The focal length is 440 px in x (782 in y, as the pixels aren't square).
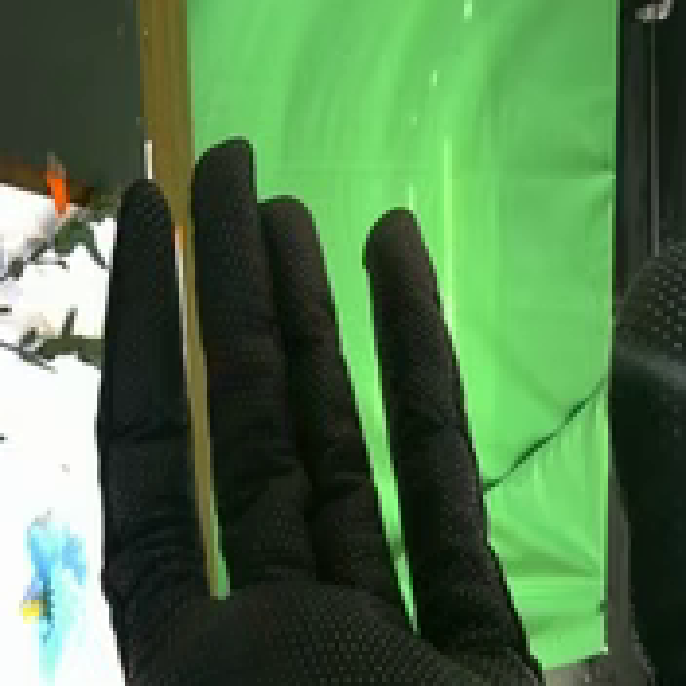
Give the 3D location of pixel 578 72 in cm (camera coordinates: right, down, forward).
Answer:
(66.9, -43.2, 125.9)

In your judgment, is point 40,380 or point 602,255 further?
point 602,255

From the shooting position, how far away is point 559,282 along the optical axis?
128.7cm

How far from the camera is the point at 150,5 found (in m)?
0.366

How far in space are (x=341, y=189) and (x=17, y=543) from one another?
3.619 feet

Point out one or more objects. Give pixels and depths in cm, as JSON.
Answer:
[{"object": "dark leafy sprig", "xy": [68, 344], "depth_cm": 24.8}, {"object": "blue flower", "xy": [56, 582], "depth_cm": 23.1}]

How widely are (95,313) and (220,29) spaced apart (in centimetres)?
108.2

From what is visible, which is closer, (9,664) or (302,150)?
(9,664)

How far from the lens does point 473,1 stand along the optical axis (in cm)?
125.2

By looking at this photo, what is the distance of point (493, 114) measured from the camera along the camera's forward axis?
1262 mm

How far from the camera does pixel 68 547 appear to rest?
23.9 centimetres

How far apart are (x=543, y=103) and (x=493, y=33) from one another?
183 mm

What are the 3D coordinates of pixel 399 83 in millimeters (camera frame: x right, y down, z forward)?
(160, -412, 1257)

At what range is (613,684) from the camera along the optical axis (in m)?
2.638

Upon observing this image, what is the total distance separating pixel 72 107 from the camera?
25.6cm

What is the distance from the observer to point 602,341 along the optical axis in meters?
1.302

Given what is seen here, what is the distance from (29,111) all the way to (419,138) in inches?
44.72
